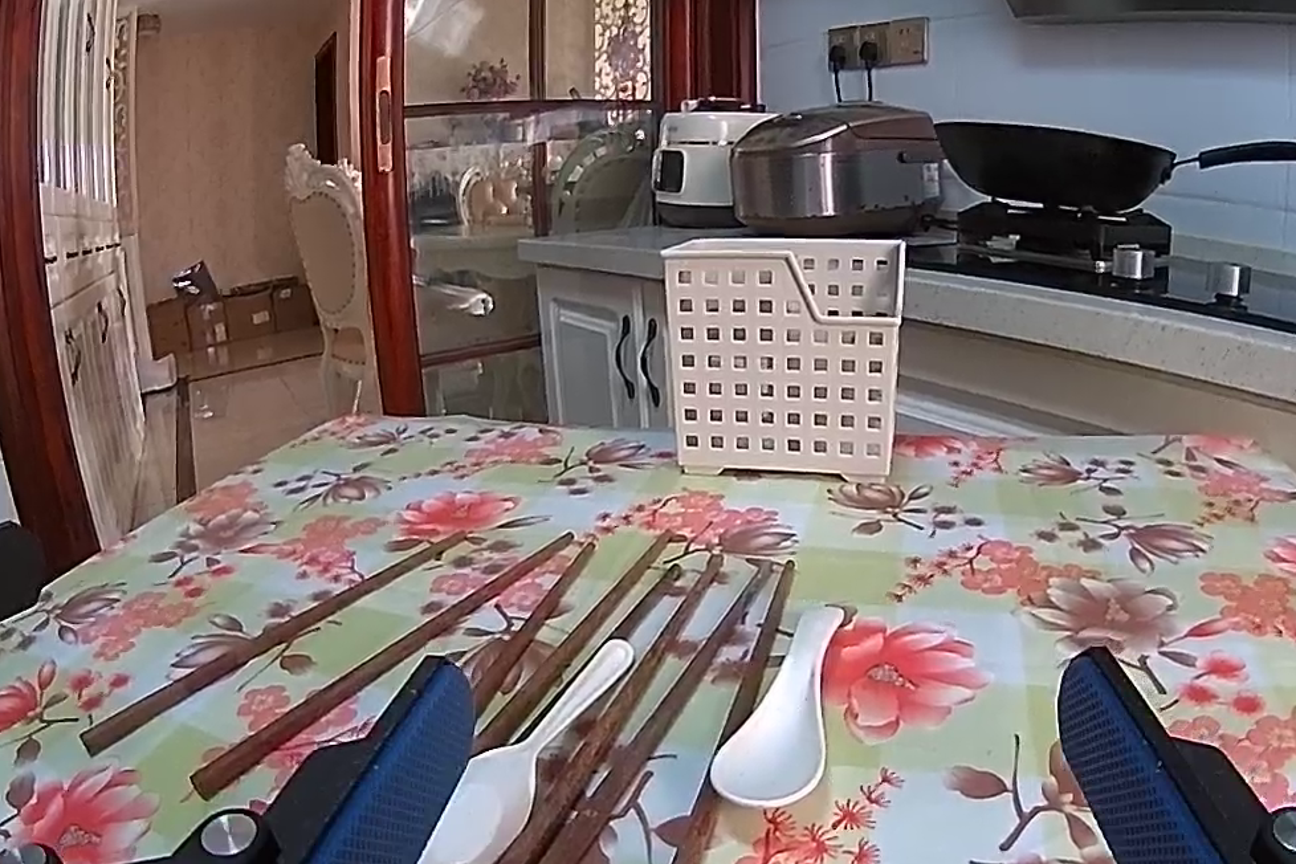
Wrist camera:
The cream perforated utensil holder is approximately 14.1 centimeters in width.
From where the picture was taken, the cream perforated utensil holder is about 49.8 centimeters away.
